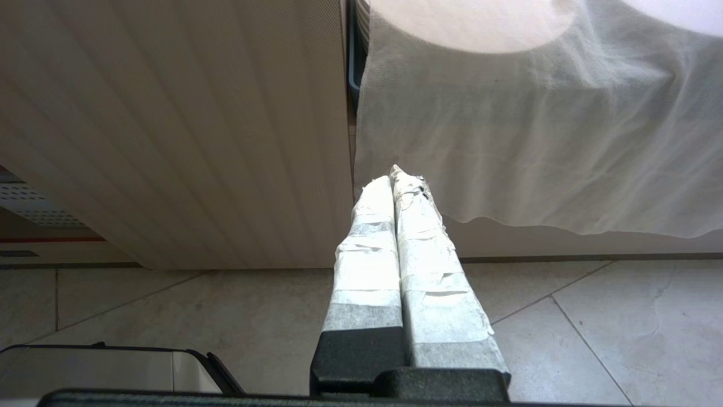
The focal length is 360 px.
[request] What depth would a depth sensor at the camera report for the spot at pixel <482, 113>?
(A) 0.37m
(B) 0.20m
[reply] A
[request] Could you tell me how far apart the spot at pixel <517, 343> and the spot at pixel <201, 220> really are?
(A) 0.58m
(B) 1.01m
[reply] A
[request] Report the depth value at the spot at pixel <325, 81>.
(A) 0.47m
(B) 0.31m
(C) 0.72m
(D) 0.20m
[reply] B
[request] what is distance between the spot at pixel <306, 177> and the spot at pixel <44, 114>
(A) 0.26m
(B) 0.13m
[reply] A
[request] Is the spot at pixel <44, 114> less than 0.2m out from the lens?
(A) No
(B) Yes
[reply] A
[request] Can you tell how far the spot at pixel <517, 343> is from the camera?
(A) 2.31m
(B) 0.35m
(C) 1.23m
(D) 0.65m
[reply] D
